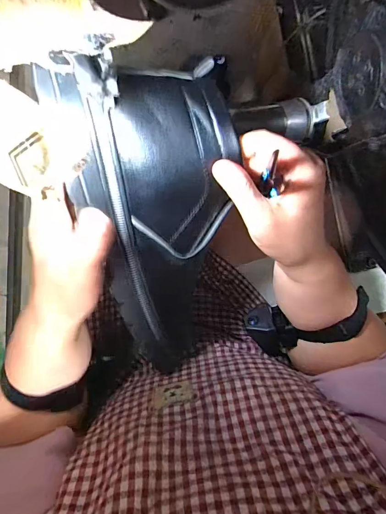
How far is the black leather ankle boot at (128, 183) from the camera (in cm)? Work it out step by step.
Endpoints: (79, 54), (175, 368)
Physical size ≈ 26.4 cm
Size in pixels = √((175 − 79)² + (368 − 54)²) = 328 px
Focal length ≈ 330 px
Depth = focal length × physical size ÷ size in pixels = 330 × 26.4 ÷ 328 = 26.6 cm
